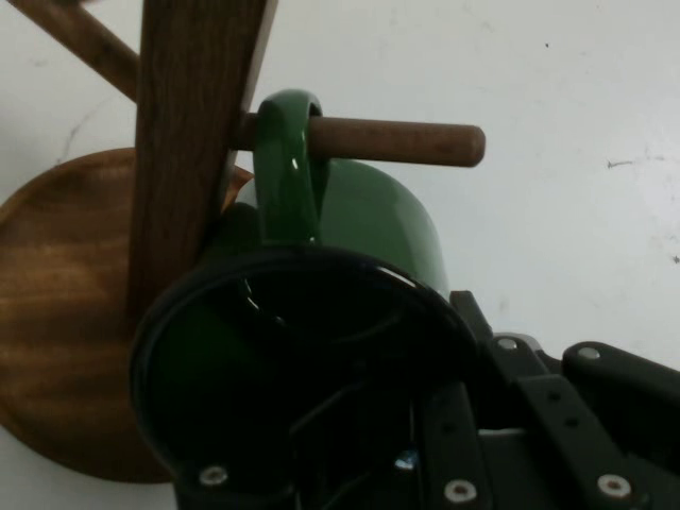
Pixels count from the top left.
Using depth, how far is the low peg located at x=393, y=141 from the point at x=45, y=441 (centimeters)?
~16.2cm

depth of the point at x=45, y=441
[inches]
8.7in, roughly.

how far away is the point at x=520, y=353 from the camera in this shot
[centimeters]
14.7cm.

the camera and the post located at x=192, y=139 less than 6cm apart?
Nope.

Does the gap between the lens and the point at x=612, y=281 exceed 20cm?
Yep.

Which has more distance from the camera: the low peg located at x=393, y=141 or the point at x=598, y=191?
The point at x=598, y=191 is more distant.

